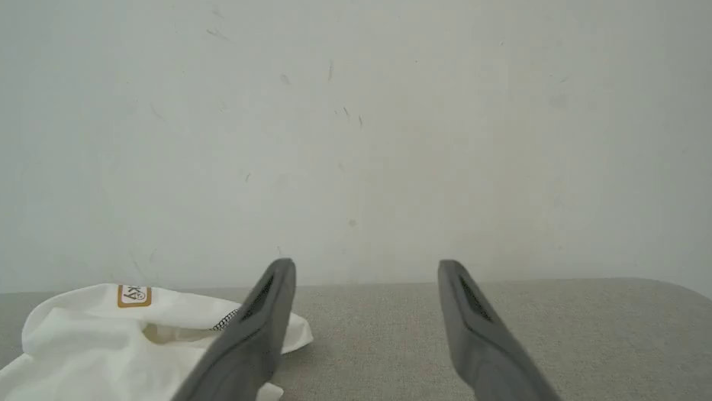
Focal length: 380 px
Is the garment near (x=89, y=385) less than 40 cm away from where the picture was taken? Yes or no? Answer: Yes.
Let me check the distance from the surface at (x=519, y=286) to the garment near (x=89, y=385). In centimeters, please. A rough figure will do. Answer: About 42 cm.
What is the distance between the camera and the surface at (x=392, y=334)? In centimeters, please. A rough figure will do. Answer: About 36 cm.
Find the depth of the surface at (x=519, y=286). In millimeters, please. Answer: About 443 mm.
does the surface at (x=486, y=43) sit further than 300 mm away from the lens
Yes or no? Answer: Yes.
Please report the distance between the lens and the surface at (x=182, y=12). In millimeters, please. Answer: About 515 mm.
